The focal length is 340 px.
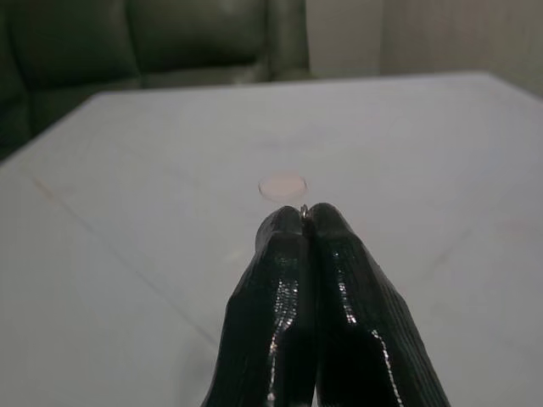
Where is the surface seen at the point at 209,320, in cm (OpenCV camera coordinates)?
(-4.2, 8.3, 23.8)

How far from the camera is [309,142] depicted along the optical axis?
45.8 centimetres

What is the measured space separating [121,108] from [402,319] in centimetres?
90.4

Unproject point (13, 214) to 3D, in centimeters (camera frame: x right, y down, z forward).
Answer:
(-27.6, 1.4, 37.2)

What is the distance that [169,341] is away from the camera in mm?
228

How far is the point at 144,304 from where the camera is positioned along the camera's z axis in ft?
0.833

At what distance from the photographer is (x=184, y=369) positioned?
21.1 cm

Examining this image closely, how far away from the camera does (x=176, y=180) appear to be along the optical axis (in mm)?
402

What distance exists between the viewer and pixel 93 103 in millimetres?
879

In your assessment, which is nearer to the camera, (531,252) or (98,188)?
(531,252)

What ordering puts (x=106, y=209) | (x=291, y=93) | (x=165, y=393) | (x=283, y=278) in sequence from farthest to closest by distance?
(x=291, y=93)
(x=106, y=209)
(x=165, y=393)
(x=283, y=278)

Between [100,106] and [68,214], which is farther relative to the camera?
[100,106]

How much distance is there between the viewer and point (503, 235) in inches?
11.22

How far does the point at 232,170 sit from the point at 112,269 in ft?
0.579

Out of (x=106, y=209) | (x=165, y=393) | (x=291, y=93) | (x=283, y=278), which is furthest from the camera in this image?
(x=291, y=93)

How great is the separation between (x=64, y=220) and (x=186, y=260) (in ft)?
0.521

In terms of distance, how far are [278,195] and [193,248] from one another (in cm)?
10.6

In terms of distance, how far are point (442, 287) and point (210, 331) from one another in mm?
164

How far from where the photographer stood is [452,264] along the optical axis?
0.264 meters

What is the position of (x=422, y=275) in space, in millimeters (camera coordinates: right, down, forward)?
(112, 56, 256)

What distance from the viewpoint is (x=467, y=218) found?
0.306 m

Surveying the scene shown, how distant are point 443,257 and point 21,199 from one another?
438mm
